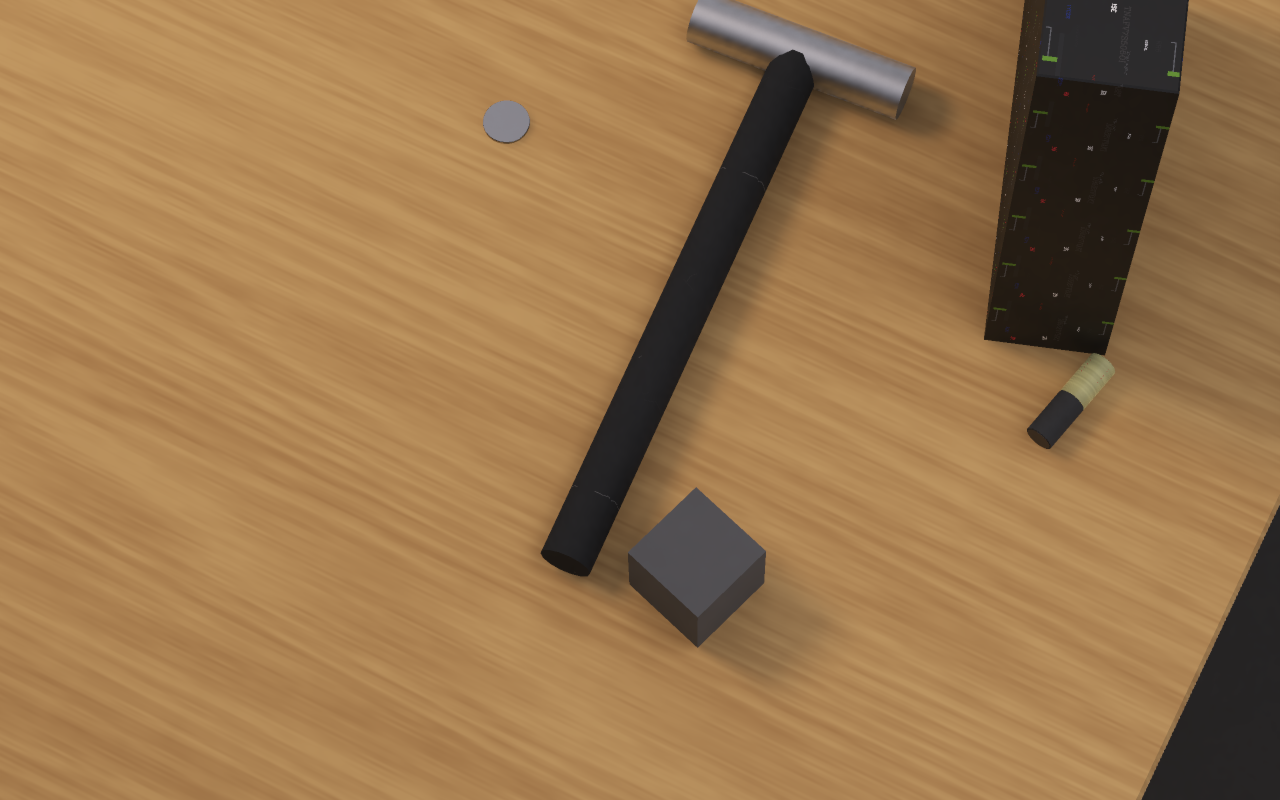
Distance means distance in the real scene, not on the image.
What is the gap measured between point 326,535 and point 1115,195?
0.40 m

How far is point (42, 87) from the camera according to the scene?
5.614 feet

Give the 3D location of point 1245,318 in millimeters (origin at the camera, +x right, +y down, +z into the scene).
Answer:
(288, -39, 1656)

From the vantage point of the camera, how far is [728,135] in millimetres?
1696

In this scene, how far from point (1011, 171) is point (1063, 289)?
63 mm

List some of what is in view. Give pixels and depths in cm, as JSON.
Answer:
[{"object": "coin", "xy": [506, 122], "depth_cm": 169.8}, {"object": "hammer", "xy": [714, 242], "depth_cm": 164.7}]

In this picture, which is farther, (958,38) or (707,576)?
(958,38)

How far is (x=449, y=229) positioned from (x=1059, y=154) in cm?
34.5

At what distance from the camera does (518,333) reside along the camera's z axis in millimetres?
1658

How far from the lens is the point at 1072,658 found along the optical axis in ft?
5.23

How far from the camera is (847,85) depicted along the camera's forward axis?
5.518ft

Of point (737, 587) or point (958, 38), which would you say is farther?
point (958, 38)

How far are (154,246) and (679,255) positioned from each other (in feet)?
0.83

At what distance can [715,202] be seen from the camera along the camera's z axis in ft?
5.43

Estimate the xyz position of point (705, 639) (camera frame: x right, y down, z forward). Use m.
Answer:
(0.030, 0.110, 1.598)

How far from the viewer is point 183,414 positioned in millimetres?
1645

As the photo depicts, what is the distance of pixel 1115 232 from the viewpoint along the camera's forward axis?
152.4 centimetres
